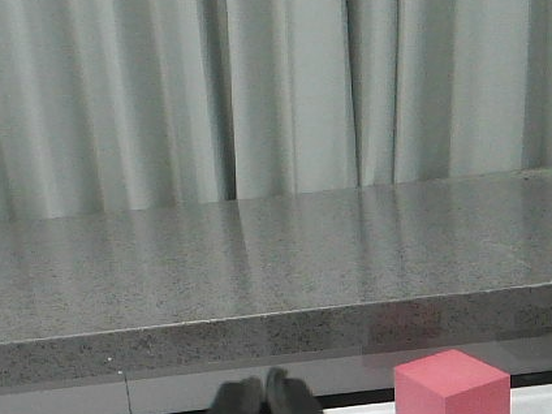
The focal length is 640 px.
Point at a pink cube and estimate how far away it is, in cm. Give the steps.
Location: (452, 397)
Edge pixels: (396, 410), (509, 410)
Size in the image = 509 - 396 = 113 px
True size ~ 8.2 cm
Distance from the camera = focal length * true size / size in the image = 640 * 8.2 / 113 = 46.4 cm
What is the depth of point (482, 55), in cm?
112.0
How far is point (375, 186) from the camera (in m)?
1.16
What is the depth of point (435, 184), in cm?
111.3
